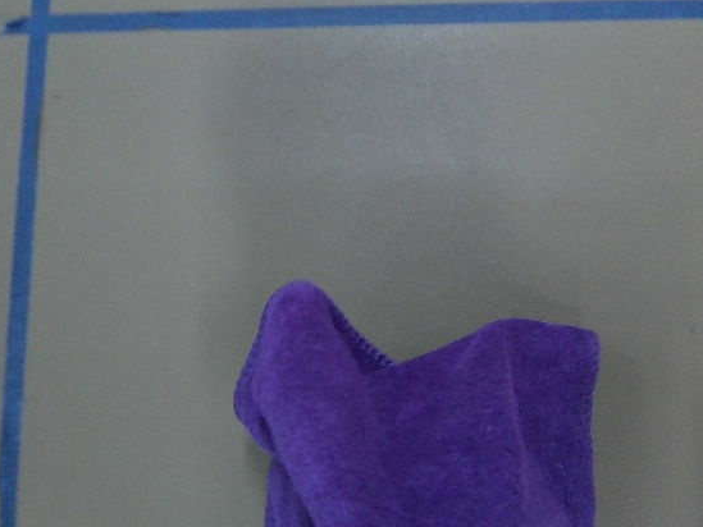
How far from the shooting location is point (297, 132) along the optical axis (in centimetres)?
31.0

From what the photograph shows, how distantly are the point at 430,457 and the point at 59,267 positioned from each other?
0.710 feet

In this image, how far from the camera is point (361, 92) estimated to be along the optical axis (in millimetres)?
310

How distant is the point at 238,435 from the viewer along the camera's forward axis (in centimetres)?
29.3

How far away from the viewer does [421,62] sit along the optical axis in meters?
0.309

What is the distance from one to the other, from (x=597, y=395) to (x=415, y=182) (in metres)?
0.136

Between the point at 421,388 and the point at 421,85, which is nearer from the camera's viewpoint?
the point at 421,388

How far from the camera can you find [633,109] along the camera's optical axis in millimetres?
297

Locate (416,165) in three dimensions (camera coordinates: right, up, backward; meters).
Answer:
(0.033, 0.050, -0.303)

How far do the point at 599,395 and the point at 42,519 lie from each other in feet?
0.923

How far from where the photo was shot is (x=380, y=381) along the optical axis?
9.59 inches

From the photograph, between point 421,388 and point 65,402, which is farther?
point 65,402

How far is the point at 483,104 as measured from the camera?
11.96 inches

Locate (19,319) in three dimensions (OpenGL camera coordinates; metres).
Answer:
(-0.173, -0.029, -0.309)

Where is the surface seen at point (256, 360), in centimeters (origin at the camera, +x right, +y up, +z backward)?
(-3.8, -3.9, -23.7)

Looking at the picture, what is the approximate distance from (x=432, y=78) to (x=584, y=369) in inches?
6.39

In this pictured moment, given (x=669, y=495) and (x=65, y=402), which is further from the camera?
(x=65, y=402)

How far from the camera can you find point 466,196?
0.299 meters

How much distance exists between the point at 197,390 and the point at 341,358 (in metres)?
0.102

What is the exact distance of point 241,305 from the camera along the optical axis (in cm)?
30.1

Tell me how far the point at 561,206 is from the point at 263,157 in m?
0.154

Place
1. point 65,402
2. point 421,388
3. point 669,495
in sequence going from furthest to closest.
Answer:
1. point 65,402
2. point 669,495
3. point 421,388

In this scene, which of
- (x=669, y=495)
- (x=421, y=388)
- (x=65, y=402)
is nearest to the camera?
(x=421, y=388)
